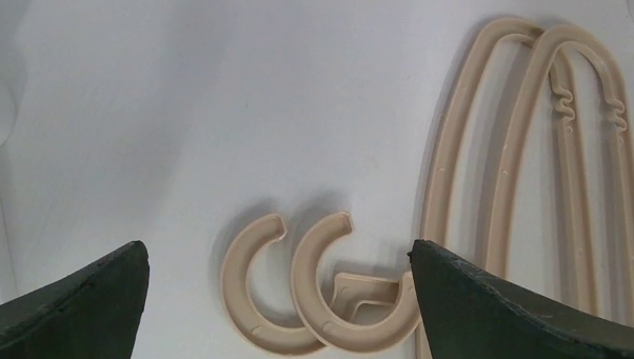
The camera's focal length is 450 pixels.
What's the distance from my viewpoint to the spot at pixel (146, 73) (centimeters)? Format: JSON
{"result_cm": 26.9}
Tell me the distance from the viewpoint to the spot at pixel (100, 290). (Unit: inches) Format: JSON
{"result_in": 4.1}
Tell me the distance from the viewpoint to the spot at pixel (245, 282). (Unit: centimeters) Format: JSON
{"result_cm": 24.3}
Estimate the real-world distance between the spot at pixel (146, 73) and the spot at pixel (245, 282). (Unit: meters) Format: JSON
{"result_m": 0.139}
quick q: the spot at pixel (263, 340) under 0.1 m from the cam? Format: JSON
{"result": false}
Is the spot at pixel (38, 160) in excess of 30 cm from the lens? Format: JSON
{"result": false}
